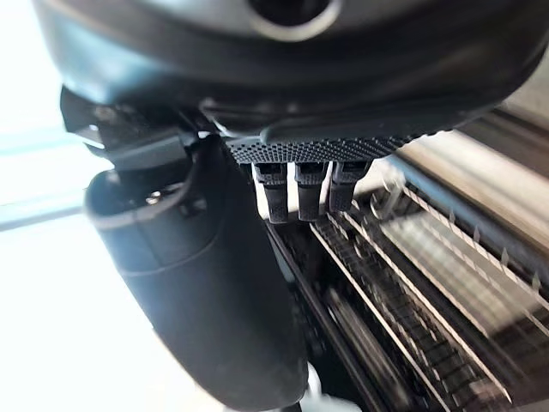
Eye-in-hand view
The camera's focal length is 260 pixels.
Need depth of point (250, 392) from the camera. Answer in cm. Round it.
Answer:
Estimated at 9 cm.
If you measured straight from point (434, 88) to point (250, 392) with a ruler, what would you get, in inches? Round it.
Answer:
About 4 in apart.
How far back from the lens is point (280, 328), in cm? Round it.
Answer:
That's 8 cm.
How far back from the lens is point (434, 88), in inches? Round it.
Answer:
2 in.
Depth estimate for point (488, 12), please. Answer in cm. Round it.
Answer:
Close to 4 cm.
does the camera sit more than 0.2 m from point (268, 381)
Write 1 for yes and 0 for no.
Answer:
0
